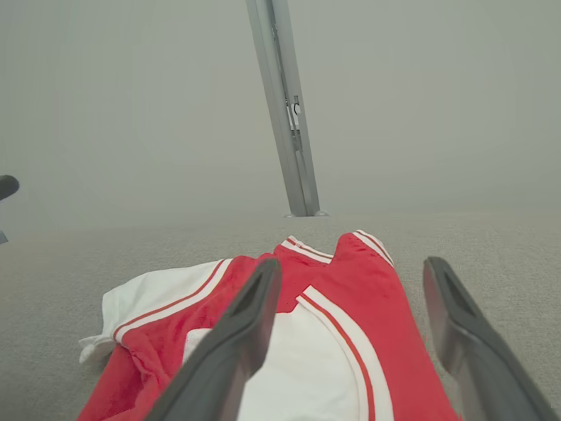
Which of the point at (155, 262) and the point at (331, 299) is at the greater distance from the camera? point at (155, 262)
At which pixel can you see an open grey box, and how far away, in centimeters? can't see any open grey box
Find the garment. Give the pixel, then the depth in centimeters. (347, 301), 24.5 centimetres
